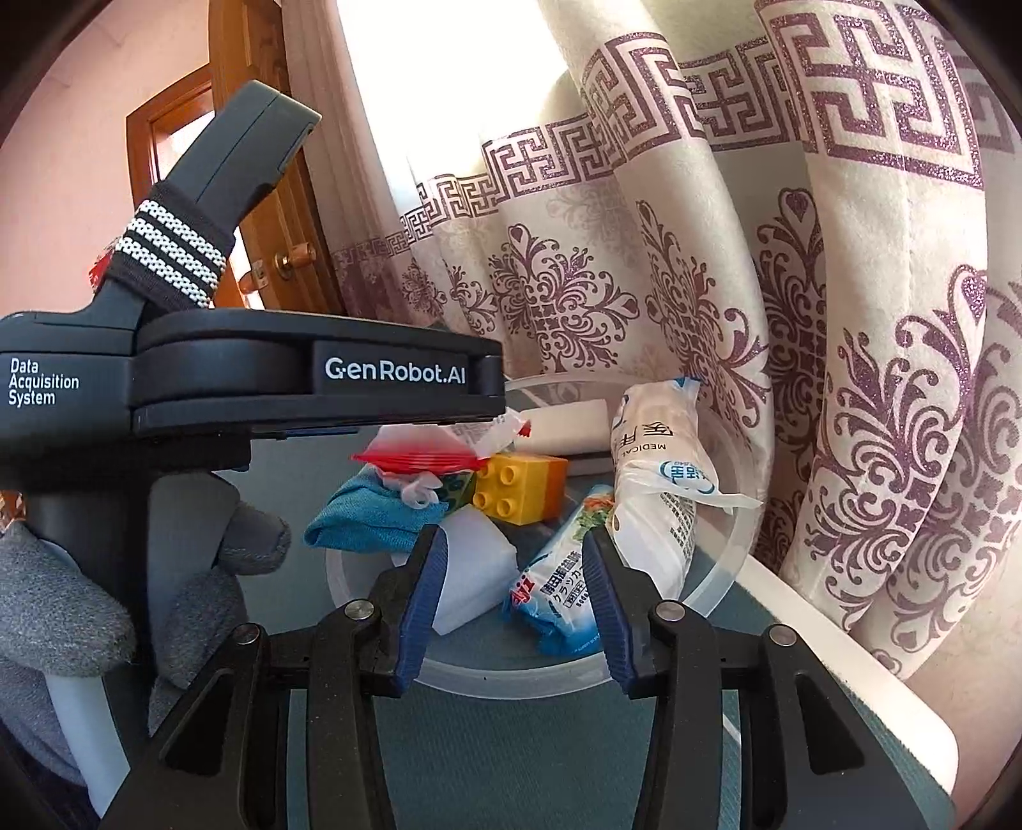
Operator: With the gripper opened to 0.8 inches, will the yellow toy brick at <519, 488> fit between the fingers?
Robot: No.
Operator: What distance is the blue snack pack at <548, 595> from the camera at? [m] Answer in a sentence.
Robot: The blue snack pack at <548, 595> has a depth from the camera of 0.149 meters.
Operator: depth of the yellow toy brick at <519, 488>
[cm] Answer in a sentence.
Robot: Looking through the camera, the yellow toy brick at <519, 488> is about 18.4 centimeters away.
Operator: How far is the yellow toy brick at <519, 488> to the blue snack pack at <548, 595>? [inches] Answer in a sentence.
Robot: The distance of the yellow toy brick at <519, 488> from the blue snack pack at <548, 595> is about 2.1 inches.
